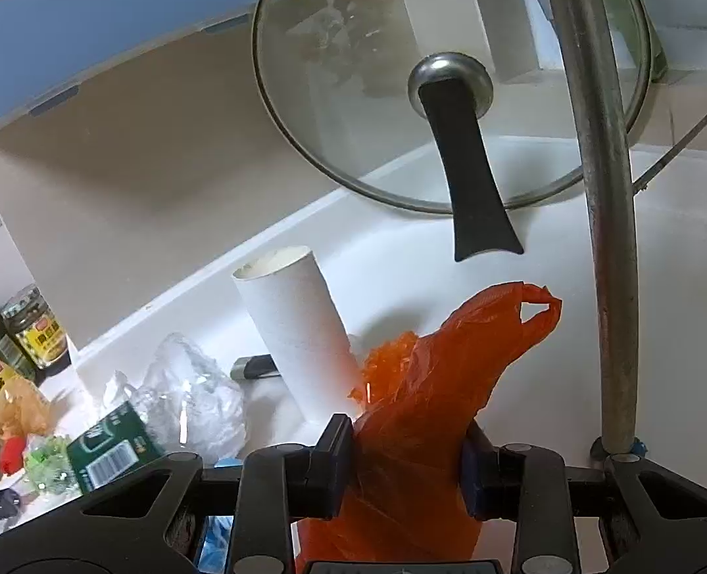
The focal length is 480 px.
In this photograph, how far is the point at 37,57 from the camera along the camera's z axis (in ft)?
0.84

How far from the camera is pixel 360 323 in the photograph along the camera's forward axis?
392 millimetres

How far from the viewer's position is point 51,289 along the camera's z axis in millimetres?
366

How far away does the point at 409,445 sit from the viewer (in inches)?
4.58

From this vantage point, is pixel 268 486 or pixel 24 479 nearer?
pixel 268 486

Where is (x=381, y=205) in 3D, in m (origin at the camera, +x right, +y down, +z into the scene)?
(0.029, -0.088, 0.532)

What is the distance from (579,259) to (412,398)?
296 mm

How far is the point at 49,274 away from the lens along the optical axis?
36.2 centimetres

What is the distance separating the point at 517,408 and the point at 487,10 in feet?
1.33

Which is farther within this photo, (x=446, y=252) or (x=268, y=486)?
(x=446, y=252)

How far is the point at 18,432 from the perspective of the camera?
36.9cm

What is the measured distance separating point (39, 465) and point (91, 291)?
0.508 ft

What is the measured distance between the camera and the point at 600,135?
0.435 feet

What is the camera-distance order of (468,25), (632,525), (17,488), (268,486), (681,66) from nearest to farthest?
(632,525) < (268,486) < (17,488) < (681,66) < (468,25)

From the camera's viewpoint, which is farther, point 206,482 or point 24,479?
point 24,479

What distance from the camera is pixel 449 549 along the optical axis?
0.372 ft

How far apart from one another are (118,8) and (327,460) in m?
0.34

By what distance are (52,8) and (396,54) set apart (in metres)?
0.38

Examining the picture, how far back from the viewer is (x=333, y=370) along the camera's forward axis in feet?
0.93

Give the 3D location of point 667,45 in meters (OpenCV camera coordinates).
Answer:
(0.302, -0.245, 0.370)

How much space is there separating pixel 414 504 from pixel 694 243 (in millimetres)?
346

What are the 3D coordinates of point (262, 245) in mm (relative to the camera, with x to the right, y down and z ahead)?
(-87, -39, 462)

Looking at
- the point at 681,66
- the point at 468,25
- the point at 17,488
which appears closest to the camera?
the point at 17,488
